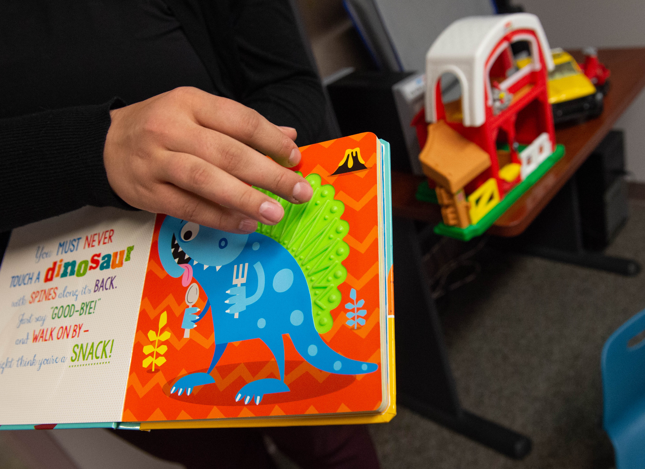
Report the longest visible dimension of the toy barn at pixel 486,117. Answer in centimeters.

31.0 cm

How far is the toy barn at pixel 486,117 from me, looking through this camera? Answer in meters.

0.744 m

